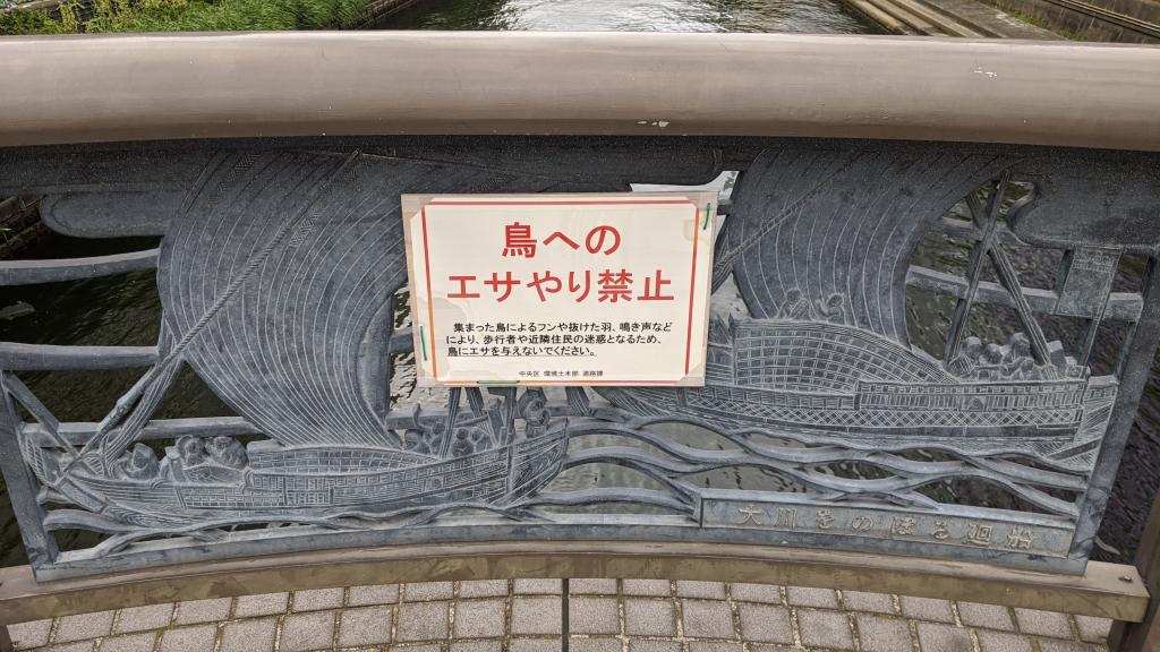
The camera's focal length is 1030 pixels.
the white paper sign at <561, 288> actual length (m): 0.40
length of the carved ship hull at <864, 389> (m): 0.71
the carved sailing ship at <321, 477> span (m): 0.72
